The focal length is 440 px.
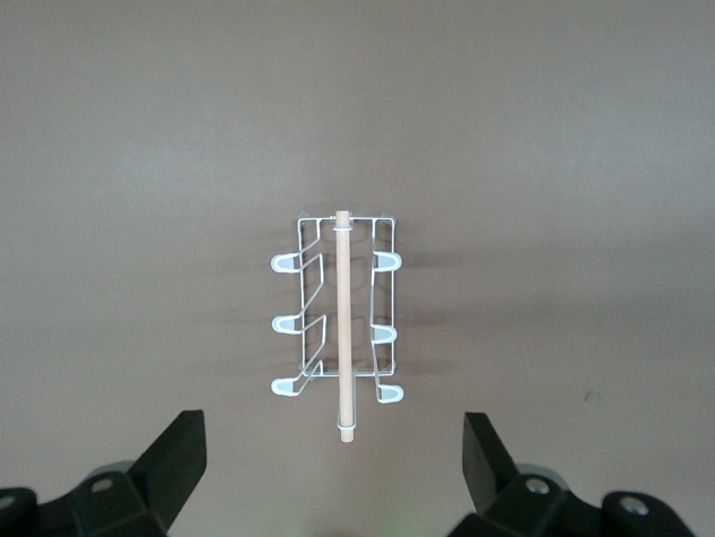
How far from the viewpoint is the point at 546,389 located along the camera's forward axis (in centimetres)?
65.1

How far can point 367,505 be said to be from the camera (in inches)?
26.79

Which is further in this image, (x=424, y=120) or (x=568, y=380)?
(x=568, y=380)

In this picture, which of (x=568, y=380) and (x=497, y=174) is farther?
(x=568, y=380)

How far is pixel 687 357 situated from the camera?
0.644 m

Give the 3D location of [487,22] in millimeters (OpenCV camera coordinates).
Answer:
(172, -326, 575)

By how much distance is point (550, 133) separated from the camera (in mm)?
597

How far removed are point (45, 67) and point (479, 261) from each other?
2.112ft

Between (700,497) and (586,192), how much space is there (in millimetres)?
521

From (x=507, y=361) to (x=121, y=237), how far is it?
58.5cm

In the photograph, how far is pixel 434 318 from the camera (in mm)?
635

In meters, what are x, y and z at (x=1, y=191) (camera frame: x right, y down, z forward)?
(-0.493, -0.107, 0.608)

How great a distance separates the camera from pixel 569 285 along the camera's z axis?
0.628 metres

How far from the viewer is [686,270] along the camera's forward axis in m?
0.625

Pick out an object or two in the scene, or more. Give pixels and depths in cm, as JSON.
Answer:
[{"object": "holder", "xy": [345, 325], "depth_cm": 45.6}]

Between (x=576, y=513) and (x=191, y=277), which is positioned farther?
(x=191, y=277)

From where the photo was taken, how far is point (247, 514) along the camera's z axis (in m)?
0.683

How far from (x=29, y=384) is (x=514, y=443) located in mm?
736
